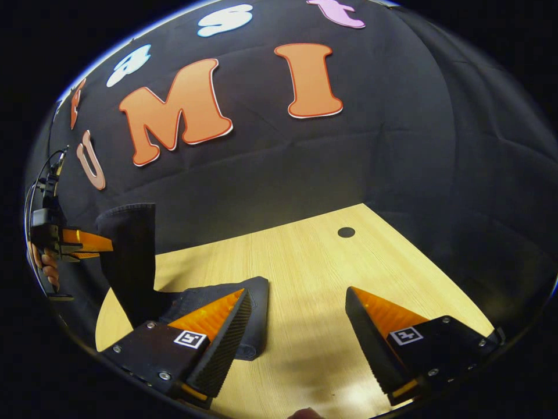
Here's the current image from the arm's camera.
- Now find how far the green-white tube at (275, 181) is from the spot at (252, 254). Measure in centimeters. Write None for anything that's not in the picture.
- None
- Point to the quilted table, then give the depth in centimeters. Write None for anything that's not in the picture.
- None
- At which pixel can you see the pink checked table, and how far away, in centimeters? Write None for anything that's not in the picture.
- None
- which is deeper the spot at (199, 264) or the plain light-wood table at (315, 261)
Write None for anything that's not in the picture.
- the spot at (199, 264)
